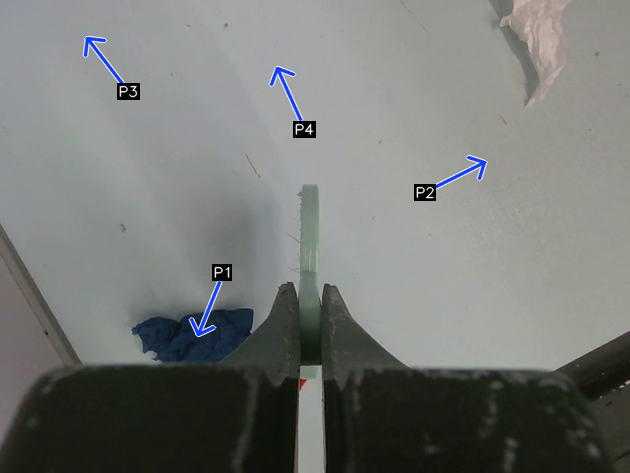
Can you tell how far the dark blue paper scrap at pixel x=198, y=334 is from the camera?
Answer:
35.3 cm
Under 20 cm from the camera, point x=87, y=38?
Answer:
No
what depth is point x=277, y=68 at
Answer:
36.2 cm
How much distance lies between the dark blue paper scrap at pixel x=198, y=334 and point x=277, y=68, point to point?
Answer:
25.6 cm
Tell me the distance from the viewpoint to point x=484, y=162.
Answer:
36.2 cm
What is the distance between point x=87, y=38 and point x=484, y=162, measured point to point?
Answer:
39.0 cm
